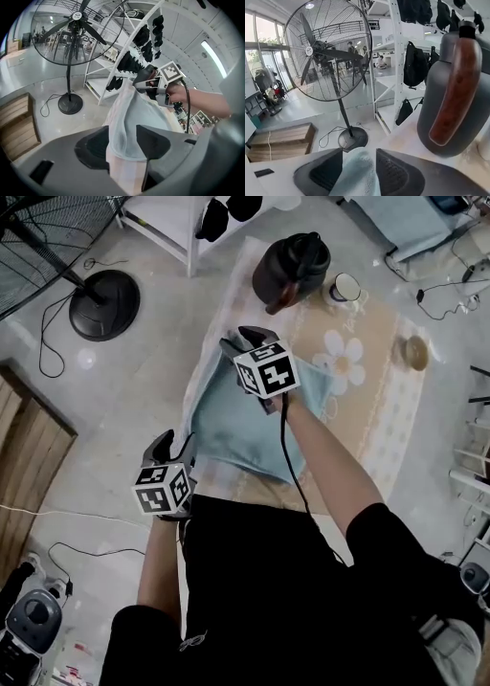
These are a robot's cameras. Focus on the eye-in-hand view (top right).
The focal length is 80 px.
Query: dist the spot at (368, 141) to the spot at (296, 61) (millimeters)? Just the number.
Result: 1151
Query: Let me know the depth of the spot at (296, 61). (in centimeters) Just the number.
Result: 48.7
